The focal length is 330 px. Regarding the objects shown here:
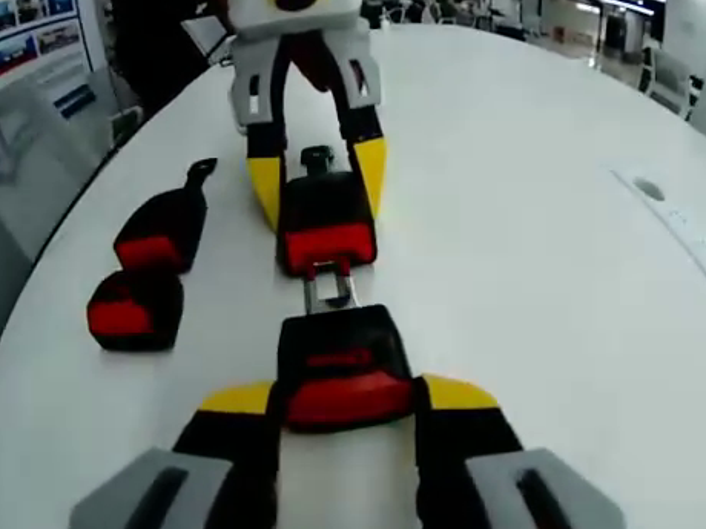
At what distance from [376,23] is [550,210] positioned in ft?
4.53

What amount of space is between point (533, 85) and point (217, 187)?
1.796ft

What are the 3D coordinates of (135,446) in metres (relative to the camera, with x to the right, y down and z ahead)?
(-0.097, 0.087, 0.106)

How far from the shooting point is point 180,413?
0.12m

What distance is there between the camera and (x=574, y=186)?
0.22 meters

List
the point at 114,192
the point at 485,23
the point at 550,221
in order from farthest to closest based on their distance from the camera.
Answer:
the point at 485,23 > the point at 114,192 > the point at 550,221

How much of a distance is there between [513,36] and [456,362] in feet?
20.18

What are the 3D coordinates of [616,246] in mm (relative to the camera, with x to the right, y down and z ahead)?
(186, -8, 172)

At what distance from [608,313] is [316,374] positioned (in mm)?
159

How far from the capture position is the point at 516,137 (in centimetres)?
28.8

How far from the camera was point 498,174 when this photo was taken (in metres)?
0.24

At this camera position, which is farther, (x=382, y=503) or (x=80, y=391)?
(x=80, y=391)

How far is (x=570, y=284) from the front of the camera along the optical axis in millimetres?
156

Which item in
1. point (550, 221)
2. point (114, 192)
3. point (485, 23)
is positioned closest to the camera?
point (550, 221)

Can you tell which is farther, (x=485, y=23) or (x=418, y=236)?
(x=485, y=23)

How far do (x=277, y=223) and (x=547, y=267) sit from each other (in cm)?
16.3

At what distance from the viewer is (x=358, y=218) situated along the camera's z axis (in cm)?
16.1

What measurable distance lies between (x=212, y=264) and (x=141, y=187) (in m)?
0.17

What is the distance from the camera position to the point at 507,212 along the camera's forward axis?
0.667 ft

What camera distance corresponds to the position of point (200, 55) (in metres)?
0.83

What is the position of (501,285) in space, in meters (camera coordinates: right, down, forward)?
(0.080, 0.013, 0.161)

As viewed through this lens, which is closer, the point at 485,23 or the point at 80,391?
the point at 80,391

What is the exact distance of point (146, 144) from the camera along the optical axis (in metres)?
0.36
